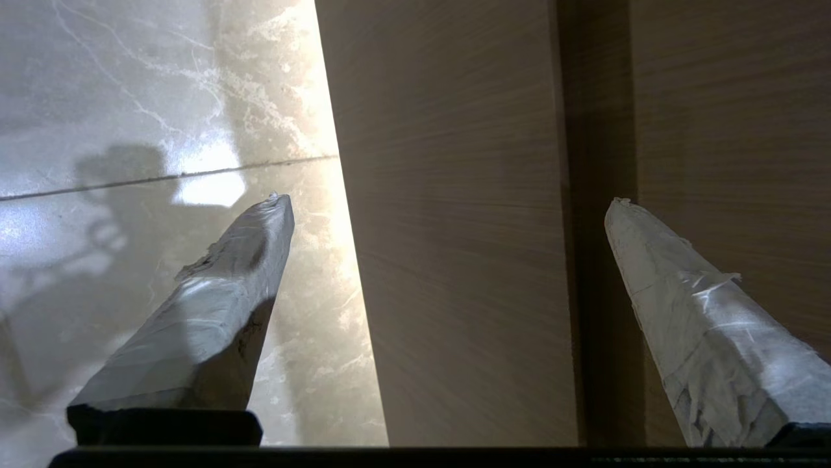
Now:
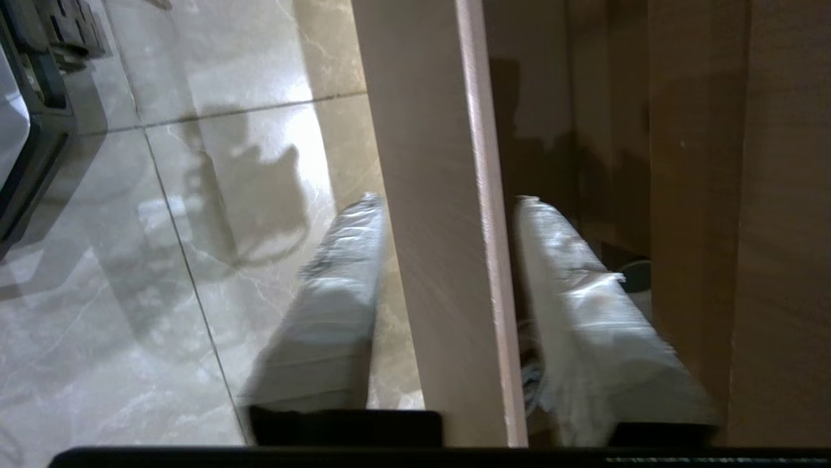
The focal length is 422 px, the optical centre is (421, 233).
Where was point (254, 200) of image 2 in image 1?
[57, 309]
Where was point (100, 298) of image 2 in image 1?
out of view
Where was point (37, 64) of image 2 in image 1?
out of view
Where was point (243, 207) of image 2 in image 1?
[40, 319]
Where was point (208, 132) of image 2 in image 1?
out of view
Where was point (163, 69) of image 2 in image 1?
out of view
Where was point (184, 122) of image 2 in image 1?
out of view
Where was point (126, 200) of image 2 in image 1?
out of view
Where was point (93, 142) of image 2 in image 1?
out of view
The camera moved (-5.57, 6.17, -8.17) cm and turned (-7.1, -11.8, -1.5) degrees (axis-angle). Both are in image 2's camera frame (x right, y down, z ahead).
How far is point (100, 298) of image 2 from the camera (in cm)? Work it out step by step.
Same point in image 1: out of view, so can't triangulate
Depth by eye: about 61.7 cm
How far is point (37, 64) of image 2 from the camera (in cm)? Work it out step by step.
Same point in image 1: out of view, so can't triangulate
Depth by eye: about 37.3 cm
